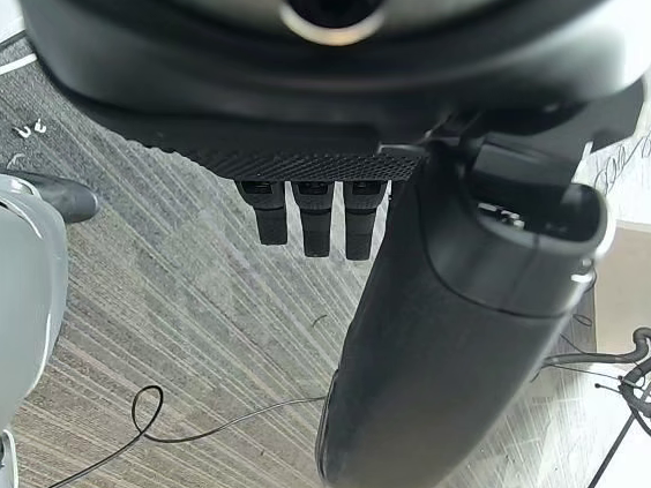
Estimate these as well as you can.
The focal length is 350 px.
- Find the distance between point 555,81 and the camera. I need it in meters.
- Point 555,81 sits about 0.047m away.
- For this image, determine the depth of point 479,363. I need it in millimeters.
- 59mm, roughly.
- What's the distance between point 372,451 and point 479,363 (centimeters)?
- My estimate is 3.2cm.
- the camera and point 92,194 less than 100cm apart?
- yes
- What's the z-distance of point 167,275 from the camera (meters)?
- Maybe 0.618m.
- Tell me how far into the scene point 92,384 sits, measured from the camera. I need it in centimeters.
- Roughly 60.4cm.
